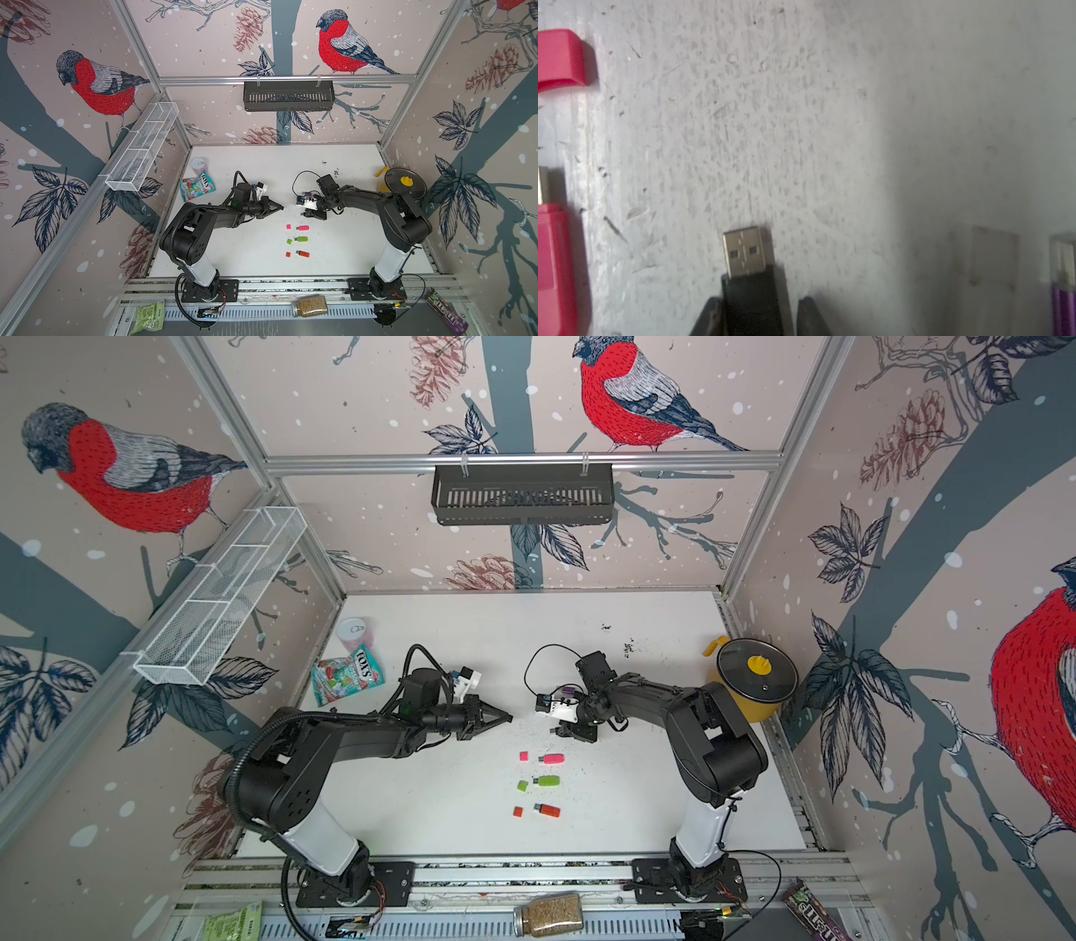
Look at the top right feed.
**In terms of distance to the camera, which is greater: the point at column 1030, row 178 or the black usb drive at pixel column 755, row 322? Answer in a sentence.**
Between the point at column 1030, row 178 and the black usb drive at pixel column 755, row 322, the greater distance from the camera belongs to the point at column 1030, row 178.

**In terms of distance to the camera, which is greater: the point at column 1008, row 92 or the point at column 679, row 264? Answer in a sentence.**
Between the point at column 1008, row 92 and the point at column 679, row 264, the greater distance from the camera belongs to the point at column 1008, row 92.

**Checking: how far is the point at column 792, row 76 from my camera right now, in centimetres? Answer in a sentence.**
In this image, the depth of the point at column 792, row 76 is roughly 10.6 cm.

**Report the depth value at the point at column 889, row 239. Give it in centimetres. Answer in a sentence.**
Seen from the camera, the point at column 889, row 239 lies at a depth of 11.1 cm.

